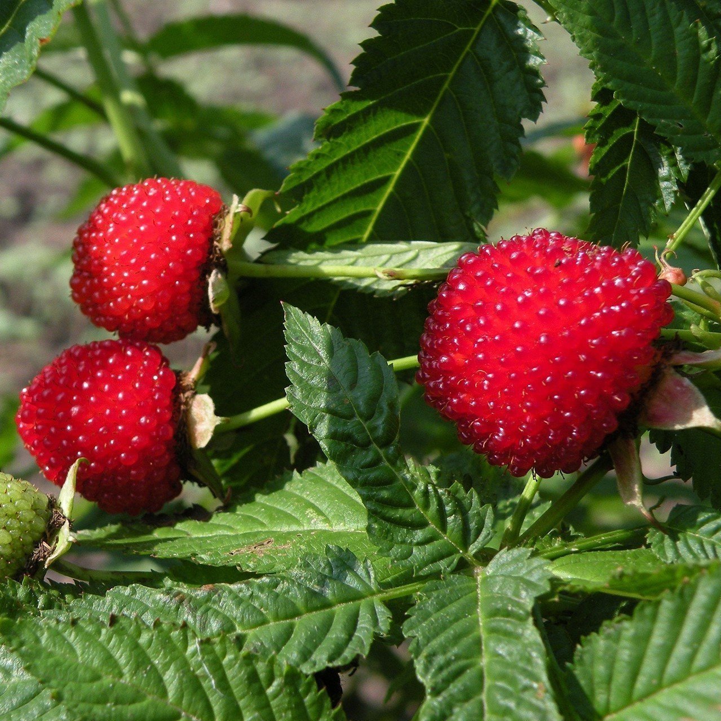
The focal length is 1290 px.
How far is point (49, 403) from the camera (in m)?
0.167
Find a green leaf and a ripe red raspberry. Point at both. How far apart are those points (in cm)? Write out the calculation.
Green leaf: at (256, 527), depth ≈ 15.5 cm
Ripe red raspberry: at (542, 348), depth ≈ 13.8 cm
Difference across the image ≈ 3.8 cm
Depth difference = 15.5 - 13.8 = 1.7 cm
Distance = sqrt(difference across the image^2 + depth difference^2) = sqrt(3.8^2 + 1.7^2) = 4.2 cm
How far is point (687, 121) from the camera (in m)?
0.152
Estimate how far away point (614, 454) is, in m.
0.142
